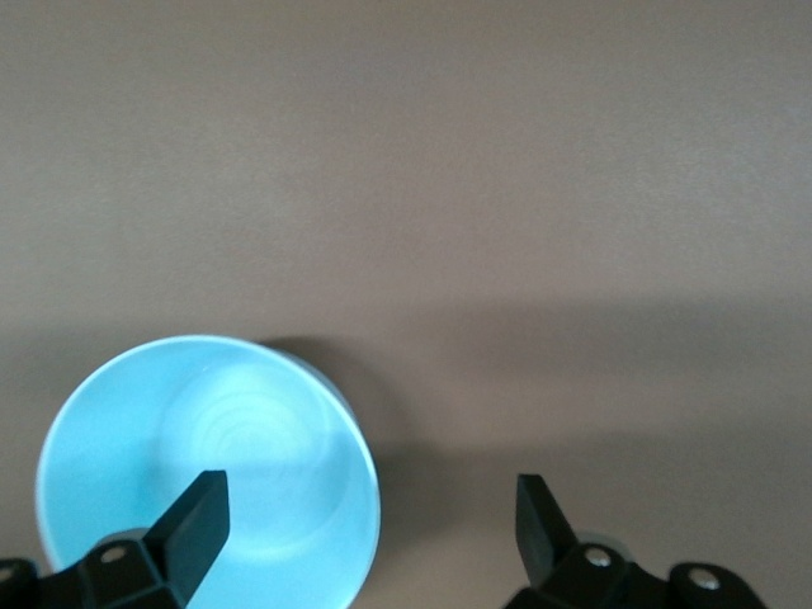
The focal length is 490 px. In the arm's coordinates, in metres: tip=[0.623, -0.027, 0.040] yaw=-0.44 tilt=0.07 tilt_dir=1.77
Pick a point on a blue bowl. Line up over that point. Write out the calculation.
Blue bowl: pixel (182, 406)
Spot straight below the gripper: (377, 484)
Offset right in the picture ≈ -0.086 m
Offset up in the picture ≈ 0.016 m
Picture right, in the arm's axes = (cos(yaw), sin(yaw)) = (cos(-0.44), sin(-0.44)) = (0.905, -0.426)
Picture up, in the arm's axes = (-sin(yaw), cos(yaw)) = (0.426, 0.905)
Move = offset right × picture right + offset up × picture up = -0.086 × (0.905, -0.426) + 0.016 × (0.426, 0.905) = (-0.071, 0.051) m
Goal = tip + move = (0.623, -0.027) + (-0.071, 0.051) = (0.552, 0.024) m
Distance to move = √((-0.071)² + 0.051²) = 0.087 m
Already lined up (within 0.02 m)? 0.087 ≥ 0.02, so no
